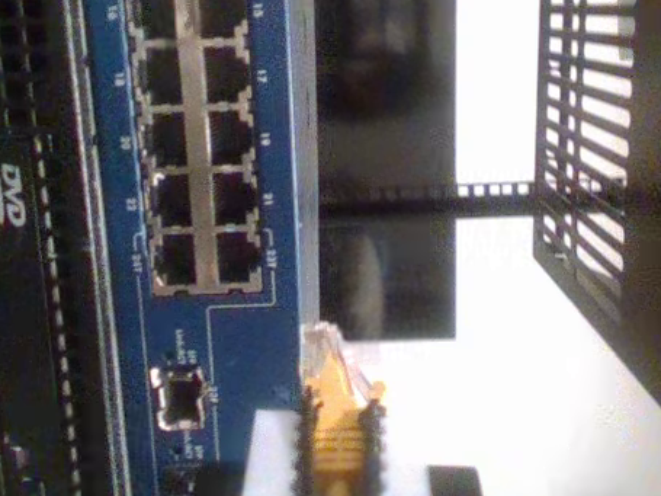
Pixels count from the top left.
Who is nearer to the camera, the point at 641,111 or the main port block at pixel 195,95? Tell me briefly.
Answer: Closer: the main port block at pixel 195,95
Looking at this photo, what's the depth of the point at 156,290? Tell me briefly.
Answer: 0.211 m.
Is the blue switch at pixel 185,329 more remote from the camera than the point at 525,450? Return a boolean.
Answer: false
